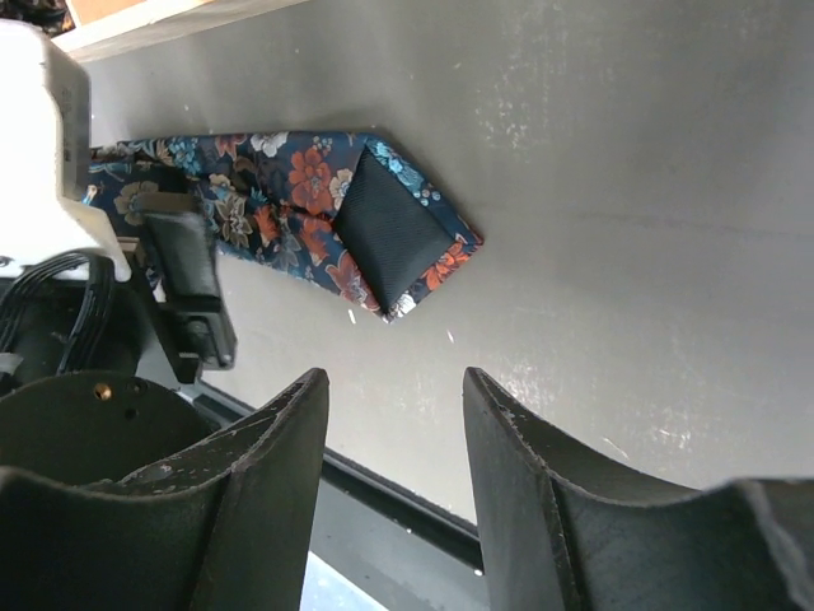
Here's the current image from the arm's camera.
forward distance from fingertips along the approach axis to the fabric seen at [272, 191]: 12 centimetres.
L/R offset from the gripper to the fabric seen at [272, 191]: Left by 6 centimetres.
